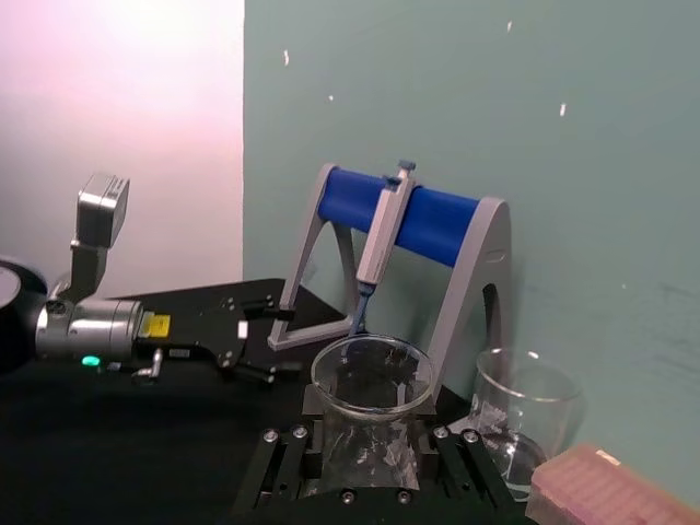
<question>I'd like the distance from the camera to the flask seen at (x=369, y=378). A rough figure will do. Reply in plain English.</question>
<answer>The flask seen at (x=369, y=378) sits 7 inches from the camera.</answer>
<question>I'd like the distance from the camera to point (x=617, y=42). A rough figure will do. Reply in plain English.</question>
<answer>Point (x=617, y=42) sits 15 inches from the camera.</answer>
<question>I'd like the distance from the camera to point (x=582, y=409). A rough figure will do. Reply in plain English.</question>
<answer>Point (x=582, y=409) sits 17 inches from the camera.</answer>
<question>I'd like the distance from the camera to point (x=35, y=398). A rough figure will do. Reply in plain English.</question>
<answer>Point (x=35, y=398) sits 19 inches from the camera.</answer>
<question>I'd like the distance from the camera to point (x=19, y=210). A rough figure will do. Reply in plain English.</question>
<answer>Point (x=19, y=210) sits 35 inches from the camera.</answer>
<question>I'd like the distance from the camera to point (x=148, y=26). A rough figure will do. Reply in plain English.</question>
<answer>Point (x=148, y=26) sits 36 inches from the camera.</answer>
